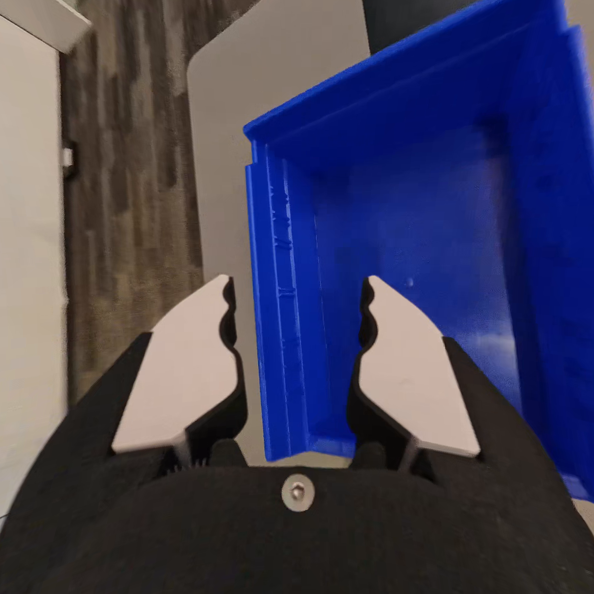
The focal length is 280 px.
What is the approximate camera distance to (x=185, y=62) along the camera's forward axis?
155.9 centimetres

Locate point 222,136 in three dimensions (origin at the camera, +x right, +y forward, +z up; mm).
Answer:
(-103, 392, 226)

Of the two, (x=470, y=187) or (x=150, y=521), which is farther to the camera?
(x=470, y=187)

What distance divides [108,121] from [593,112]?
2.61m

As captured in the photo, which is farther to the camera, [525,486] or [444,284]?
[444,284]

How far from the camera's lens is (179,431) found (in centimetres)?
6.3

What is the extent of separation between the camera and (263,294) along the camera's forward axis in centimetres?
23.8

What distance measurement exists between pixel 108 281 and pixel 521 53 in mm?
2220

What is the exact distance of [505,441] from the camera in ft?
0.20

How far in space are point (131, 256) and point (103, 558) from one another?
2.02 m

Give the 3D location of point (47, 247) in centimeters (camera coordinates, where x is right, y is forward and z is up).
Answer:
(-180.2, 206.2, 36.7)

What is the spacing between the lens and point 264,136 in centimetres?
24.8

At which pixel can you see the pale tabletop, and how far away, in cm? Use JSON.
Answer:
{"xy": [220, 111], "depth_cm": 39.5}

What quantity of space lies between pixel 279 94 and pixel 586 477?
0.45m

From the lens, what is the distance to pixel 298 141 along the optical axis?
256 mm

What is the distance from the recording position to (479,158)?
0.787ft

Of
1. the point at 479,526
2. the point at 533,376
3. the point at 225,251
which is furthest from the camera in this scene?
the point at 225,251

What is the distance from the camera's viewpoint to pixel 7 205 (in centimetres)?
191.6
